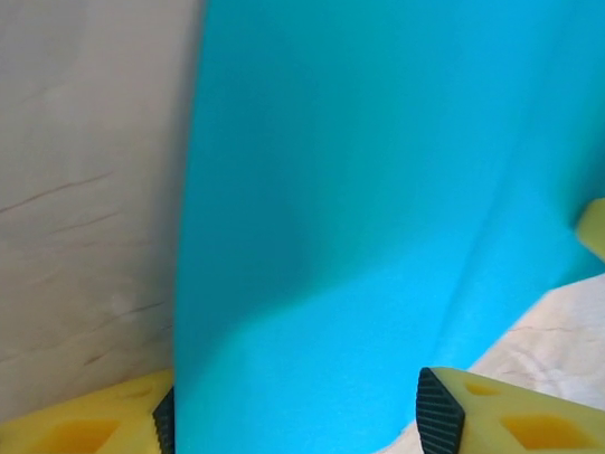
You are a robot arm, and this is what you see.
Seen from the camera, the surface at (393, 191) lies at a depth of 10.3 cm.
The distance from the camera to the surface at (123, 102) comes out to 6.5 cm.
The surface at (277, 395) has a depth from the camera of 10.8 cm.
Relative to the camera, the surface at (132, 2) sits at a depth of 6.0 cm.
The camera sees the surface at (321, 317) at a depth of 10.6 cm.
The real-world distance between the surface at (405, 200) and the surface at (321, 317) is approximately 3.5 cm.
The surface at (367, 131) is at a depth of 9.2 cm.
